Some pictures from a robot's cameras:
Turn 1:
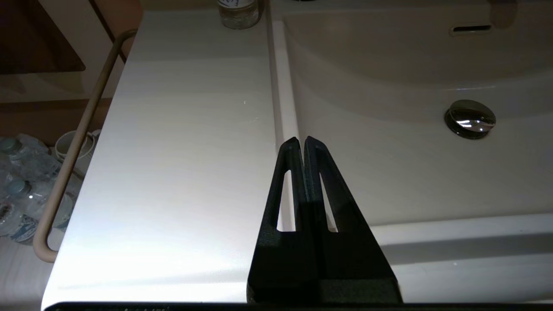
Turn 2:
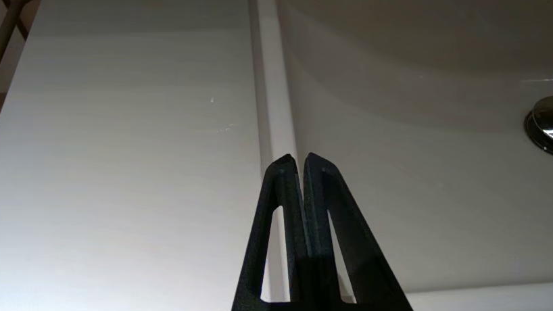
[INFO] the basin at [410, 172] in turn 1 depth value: 39.9 cm
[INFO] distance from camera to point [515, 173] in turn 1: 39.3 cm
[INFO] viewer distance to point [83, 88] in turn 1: 74.9 cm
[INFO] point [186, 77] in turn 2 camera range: 43.6 cm
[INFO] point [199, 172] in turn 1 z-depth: 34.5 cm
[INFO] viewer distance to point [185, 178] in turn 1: 34.0 cm
